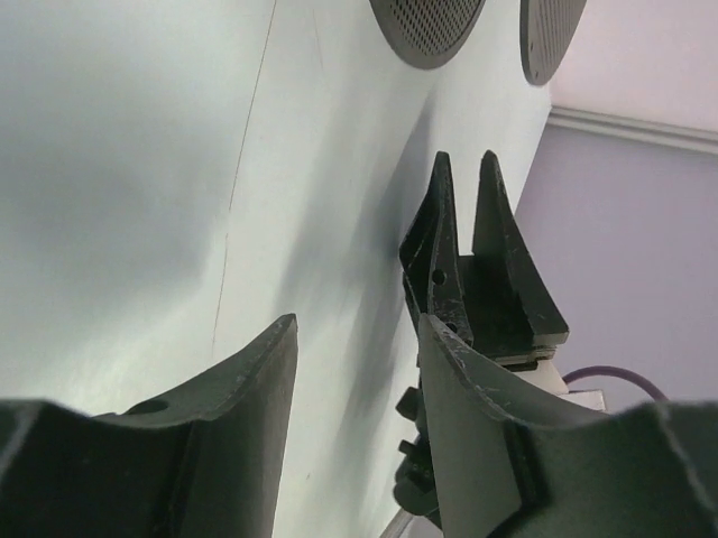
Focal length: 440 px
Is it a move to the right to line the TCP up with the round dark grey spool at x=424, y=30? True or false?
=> true
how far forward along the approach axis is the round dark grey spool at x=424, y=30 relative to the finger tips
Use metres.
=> approximately 0.161 m
